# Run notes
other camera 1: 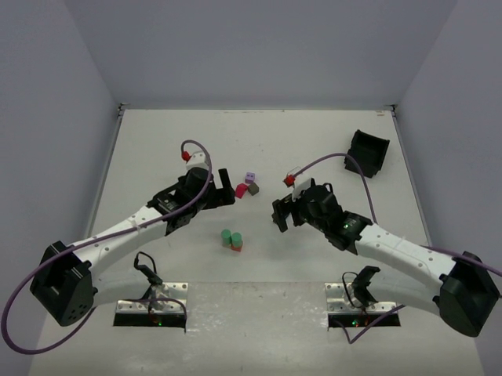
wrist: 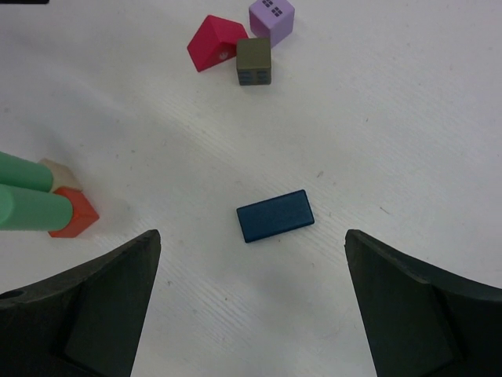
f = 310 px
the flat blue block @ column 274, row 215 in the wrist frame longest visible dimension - 2.3 inches
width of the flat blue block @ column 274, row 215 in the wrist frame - 1.2 inches
